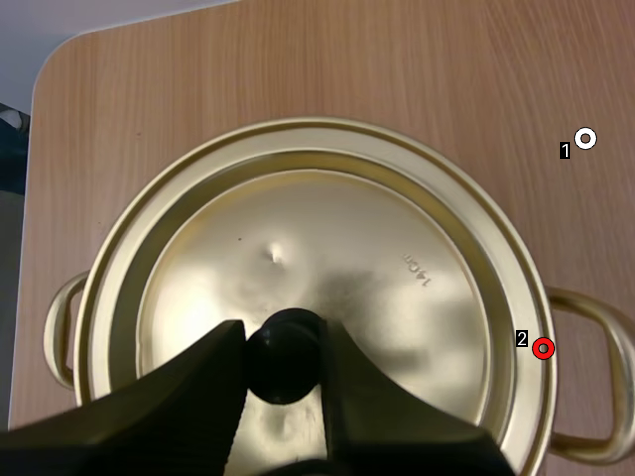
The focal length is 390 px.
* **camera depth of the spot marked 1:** 208 mm.
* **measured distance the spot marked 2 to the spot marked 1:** 137 mm.
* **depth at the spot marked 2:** 131 mm.
